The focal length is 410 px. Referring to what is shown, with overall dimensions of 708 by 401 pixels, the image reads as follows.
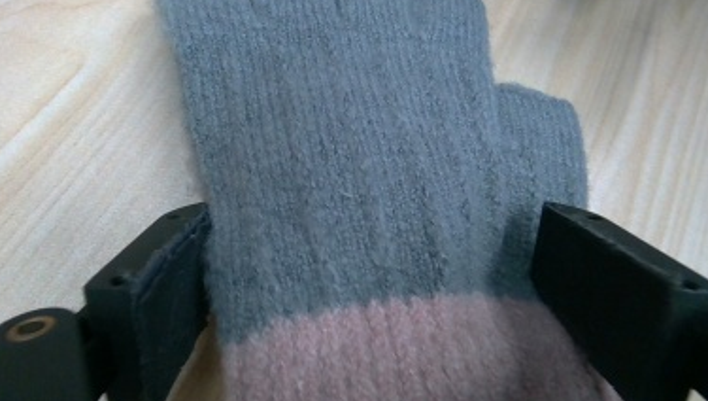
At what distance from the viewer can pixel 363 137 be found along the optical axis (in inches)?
3.58

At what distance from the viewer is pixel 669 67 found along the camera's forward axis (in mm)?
154

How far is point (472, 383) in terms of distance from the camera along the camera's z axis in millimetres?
80

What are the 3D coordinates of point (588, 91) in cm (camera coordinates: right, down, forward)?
(8.0, -3.7, 14.3)

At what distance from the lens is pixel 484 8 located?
120 millimetres

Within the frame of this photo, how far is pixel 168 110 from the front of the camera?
0.113 m

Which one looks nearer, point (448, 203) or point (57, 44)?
point (448, 203)

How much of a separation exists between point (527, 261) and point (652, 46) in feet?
0.384

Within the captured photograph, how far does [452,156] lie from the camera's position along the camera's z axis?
0.095 m

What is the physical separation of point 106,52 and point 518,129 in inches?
4.55

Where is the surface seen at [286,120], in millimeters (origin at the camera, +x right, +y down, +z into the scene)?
(-15, -18, 91)

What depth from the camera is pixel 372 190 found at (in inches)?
3.44

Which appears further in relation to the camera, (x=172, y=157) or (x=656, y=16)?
(x=656, y=16)

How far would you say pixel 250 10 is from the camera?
98mm

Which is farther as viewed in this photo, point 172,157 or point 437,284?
point 172,157

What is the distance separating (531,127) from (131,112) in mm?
107

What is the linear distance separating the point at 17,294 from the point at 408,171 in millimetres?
95

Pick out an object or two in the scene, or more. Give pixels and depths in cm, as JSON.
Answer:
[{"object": "grey knit fingerless glove", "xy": [365, 163], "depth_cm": 8.9}]
